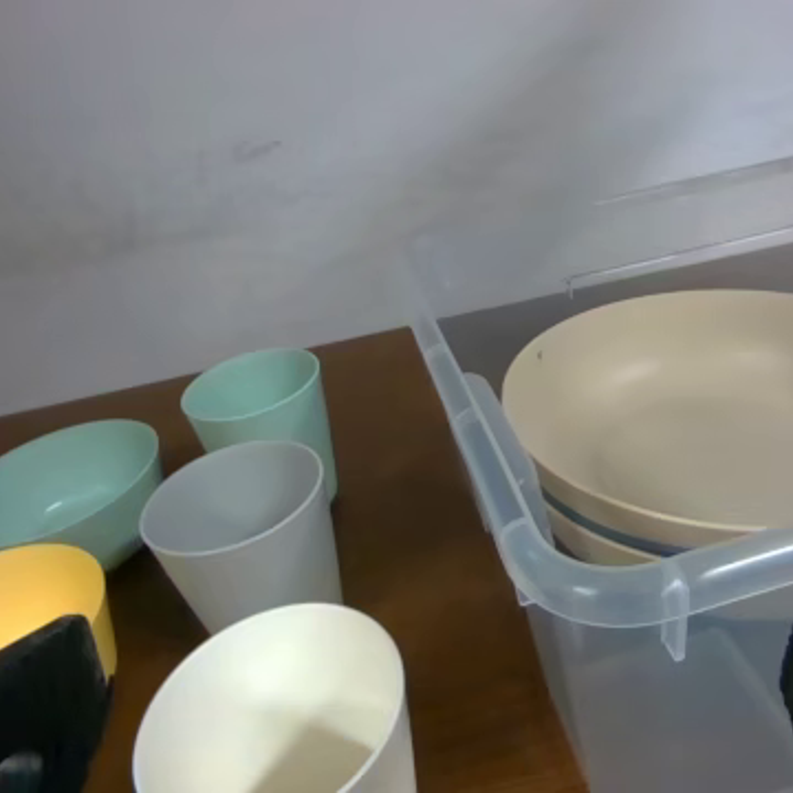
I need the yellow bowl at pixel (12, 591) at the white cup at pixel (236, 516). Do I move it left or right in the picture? Right
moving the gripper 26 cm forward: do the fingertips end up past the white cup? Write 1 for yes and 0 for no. 1
